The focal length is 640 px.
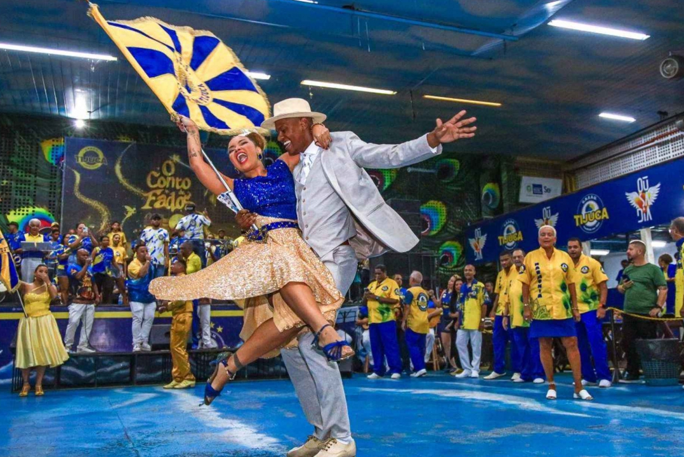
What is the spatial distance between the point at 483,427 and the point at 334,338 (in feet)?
5.48

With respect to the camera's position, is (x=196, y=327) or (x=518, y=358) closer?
(x=518, y=358)

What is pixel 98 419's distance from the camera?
509 cm

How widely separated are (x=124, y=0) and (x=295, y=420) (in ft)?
27.9

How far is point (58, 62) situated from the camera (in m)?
13.4

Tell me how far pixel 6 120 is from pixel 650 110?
16.4 metres

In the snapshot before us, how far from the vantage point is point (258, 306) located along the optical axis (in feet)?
10.2

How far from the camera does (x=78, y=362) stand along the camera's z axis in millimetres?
9284

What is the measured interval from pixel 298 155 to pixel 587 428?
231cm

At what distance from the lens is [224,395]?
7.17 m

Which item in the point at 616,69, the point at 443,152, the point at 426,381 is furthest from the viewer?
the point at 443,152

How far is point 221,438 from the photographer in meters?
3.81

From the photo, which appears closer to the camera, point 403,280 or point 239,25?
point 239,25

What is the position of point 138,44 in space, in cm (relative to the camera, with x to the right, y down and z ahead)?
(-123, -111, 388)

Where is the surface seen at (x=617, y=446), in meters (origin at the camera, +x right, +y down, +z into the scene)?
(1.33, 1.05, 3.08)

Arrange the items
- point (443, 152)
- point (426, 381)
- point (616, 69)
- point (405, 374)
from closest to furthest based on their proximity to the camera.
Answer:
point (426, 381) < point (405, 374) < point (616, 69) < point (443, 152)

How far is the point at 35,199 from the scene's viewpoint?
1635cm

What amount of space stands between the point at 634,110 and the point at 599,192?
3.60 m

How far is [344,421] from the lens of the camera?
283 cm

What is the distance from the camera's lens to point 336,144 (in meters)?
3.11

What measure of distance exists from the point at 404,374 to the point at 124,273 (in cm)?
581

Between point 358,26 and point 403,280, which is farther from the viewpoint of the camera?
point 403,280

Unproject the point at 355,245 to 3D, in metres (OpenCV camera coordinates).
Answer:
(0.07, 0.09, 3.15)
